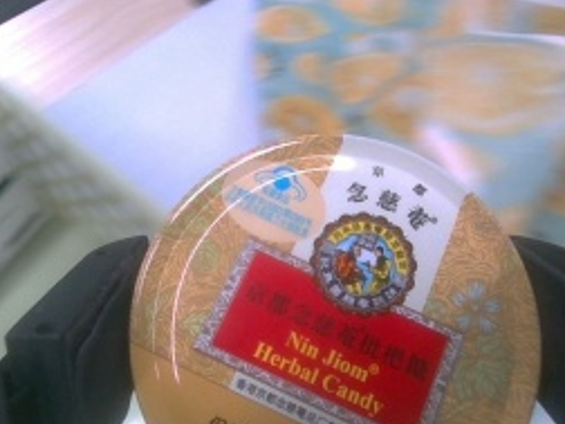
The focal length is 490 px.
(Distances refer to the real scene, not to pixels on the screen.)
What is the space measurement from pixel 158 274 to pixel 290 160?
2.7 centimetres

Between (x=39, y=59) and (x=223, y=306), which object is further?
(x=39, y=59)

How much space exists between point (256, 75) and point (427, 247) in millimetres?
268

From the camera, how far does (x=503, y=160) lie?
30.8cm

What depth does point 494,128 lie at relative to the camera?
32.0 cm

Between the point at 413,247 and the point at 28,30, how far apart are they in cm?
37.0

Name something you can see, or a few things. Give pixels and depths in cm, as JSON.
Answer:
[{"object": "round gold candy tin", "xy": [335, 326], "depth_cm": 7.1}]

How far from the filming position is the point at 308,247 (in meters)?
0.07

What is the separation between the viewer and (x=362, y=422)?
69mm

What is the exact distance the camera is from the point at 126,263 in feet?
0.26

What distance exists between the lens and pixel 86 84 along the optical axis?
30.5 centimetres

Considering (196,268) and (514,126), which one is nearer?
(196,268)

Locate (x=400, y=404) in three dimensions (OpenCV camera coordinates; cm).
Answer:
(1.7, 2.8, 6.9)

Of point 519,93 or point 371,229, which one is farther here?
point 519,93

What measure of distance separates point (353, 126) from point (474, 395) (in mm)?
248

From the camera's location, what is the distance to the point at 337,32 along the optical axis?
1.143 ft

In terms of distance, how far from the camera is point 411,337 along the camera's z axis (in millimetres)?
70

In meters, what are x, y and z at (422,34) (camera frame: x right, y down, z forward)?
(0.101, -0.128, 0.358)
